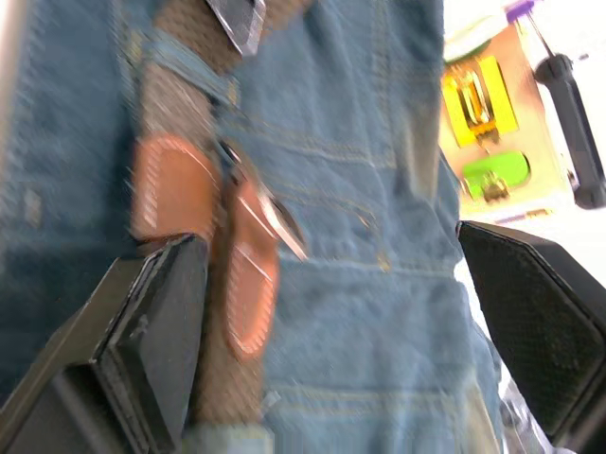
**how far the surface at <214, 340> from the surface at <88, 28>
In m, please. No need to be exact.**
about 0.11 meters

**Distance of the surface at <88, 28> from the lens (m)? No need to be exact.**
about 0.12 meters

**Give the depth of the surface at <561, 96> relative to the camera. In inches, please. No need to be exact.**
about 18 inches

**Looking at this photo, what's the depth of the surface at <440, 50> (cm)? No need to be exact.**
about 32 centimeters

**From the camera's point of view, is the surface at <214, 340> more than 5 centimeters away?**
yes

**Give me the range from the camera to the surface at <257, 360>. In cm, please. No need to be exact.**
about 12 centimeters

